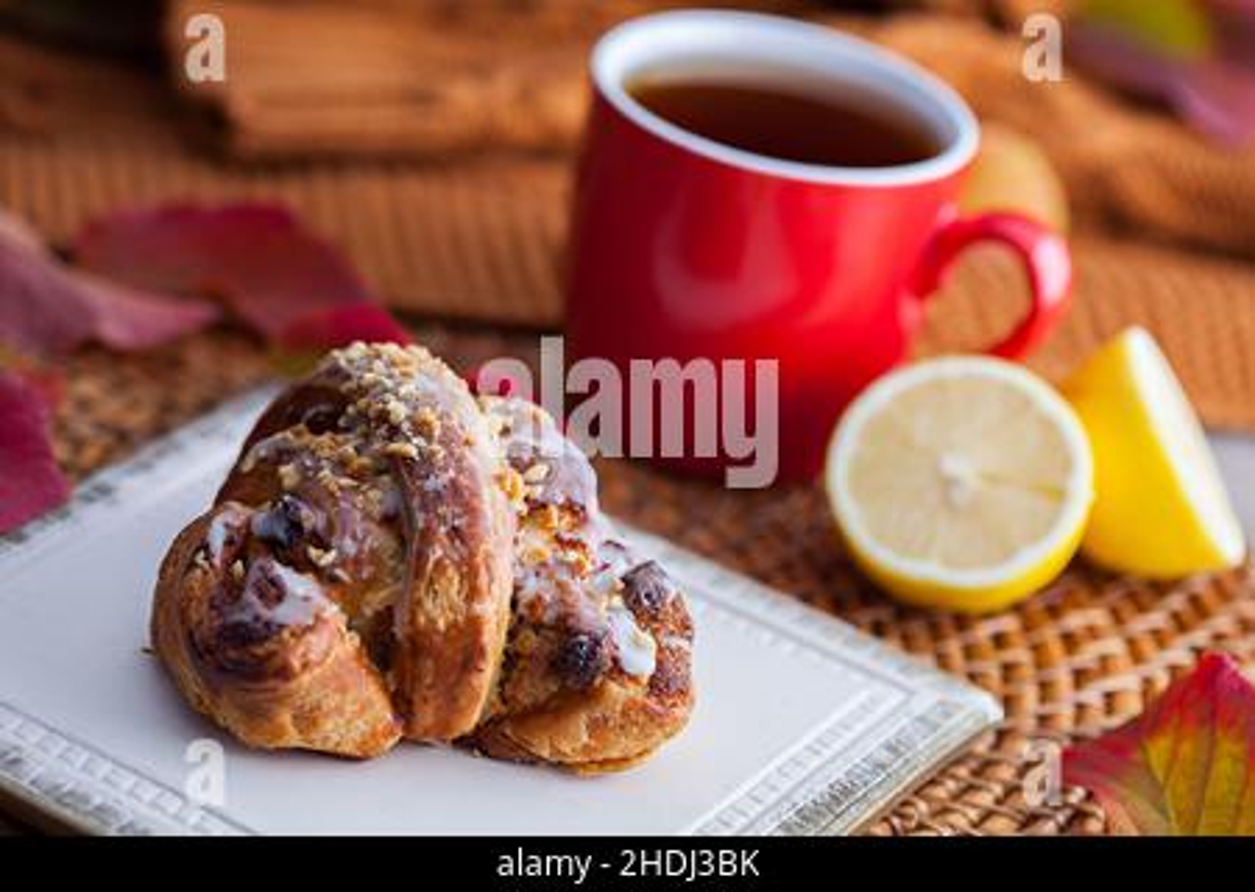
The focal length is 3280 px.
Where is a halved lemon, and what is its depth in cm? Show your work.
Pixel: (960, 483)
Endpoints: (829, 461), (1089, 503)
Size in pixels = √((1089 − 829)² + (503 − 461)²) = 263 px
Physical size ≈ 5.8 cm
Distance from the camera = focal length × physical size / size in pixels = 3280 × 5.8 / 263 = 72.3 cm
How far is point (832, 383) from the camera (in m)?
0.76
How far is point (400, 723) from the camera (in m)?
0.60
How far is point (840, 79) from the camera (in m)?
0.78
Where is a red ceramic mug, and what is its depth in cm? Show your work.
Pixel: (773, 224)
Endpoints: (584, 168), (1058, 313)
Size in pixels = √((1058 − 584)² + (313 − 168)²) = 496 px
Physical size ≈ 11.3 cm
Distance from the camera = focal length × physical size / size in pixels = 3280 × 11.3 / 496 = 74.7 cm
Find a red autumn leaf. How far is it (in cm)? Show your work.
Pixel: (224, 260)
Endpoints: (82, 235), (369, 294)
Size in pixels = √((369 − 82)² + (294 − 235)²) = 293 px
Physical size ≈ 7.1 cm
Distance from the camera = focal length × physical size / size in pixels = 3280 × 7.1 / 293 = 79.5 cm
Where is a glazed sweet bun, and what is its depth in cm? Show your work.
Pixel: (419, 581)
Endpoints: (196, 519), (687, 653)
Size in pixels = √((687 − 196)² + (653 − 519)²) = 509 px
Physical size ≈ 9.3 cm
Distance from the camera = focal length × physical size / size in pixels = 3280 × 9.3 / 509 = 59.9 cm
